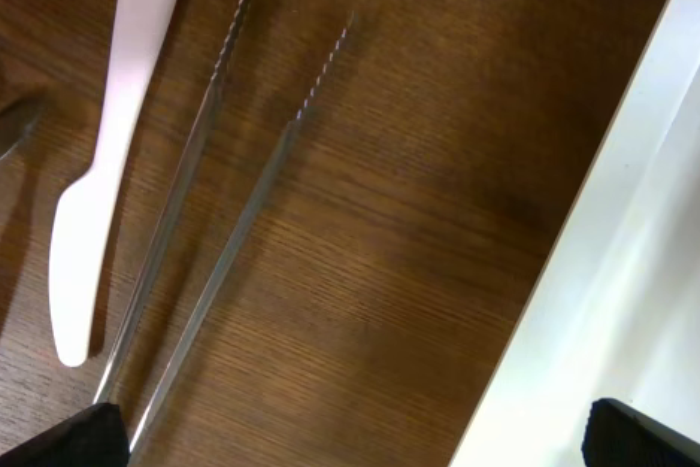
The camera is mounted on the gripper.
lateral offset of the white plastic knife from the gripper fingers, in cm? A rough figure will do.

left: 12 cm

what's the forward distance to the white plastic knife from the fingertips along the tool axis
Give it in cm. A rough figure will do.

10 cm

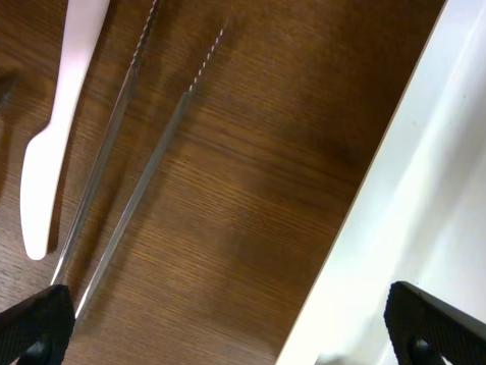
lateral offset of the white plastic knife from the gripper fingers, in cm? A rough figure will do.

left: 11 cm

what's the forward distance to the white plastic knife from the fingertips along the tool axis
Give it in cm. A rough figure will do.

11 cm

